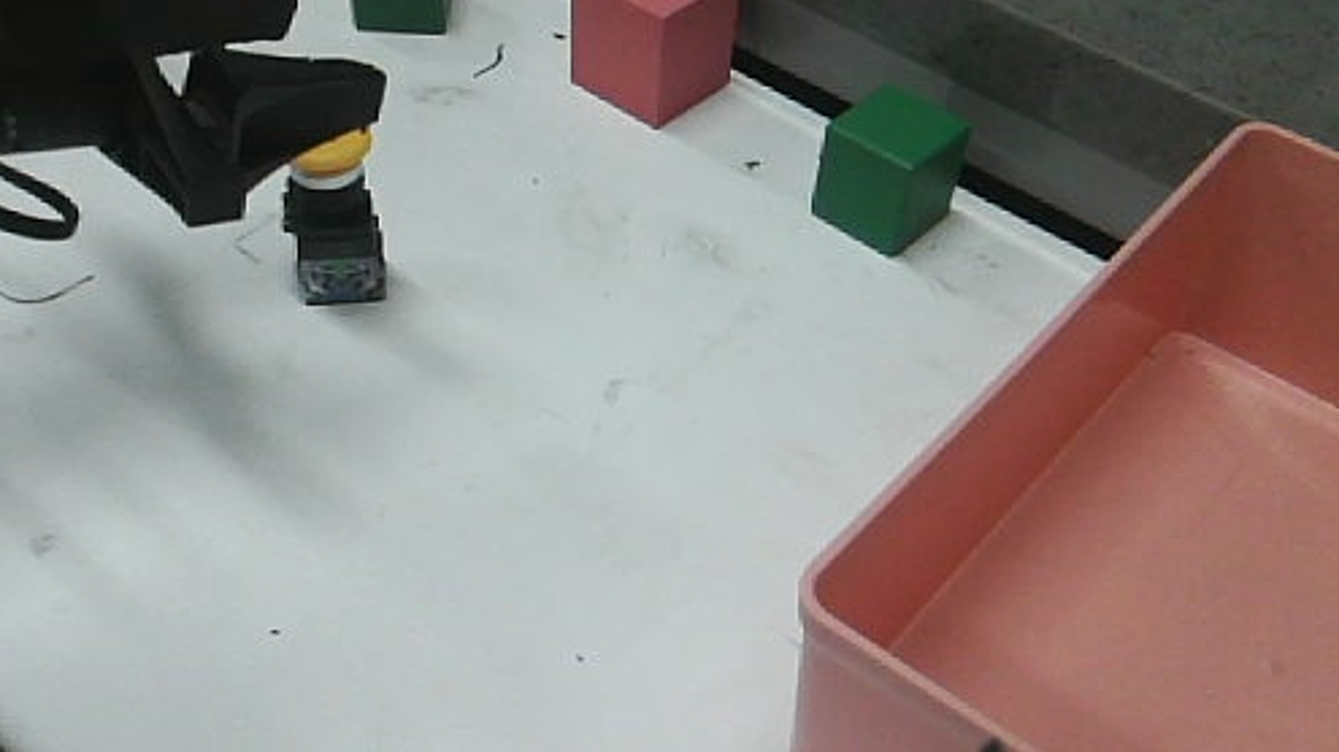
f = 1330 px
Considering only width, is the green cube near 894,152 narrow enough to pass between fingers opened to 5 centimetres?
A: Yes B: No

B

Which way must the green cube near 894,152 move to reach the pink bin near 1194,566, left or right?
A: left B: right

B

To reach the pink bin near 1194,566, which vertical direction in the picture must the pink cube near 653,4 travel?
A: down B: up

A

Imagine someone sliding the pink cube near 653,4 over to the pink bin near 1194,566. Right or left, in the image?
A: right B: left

A

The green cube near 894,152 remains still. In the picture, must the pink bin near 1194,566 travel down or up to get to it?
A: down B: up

B

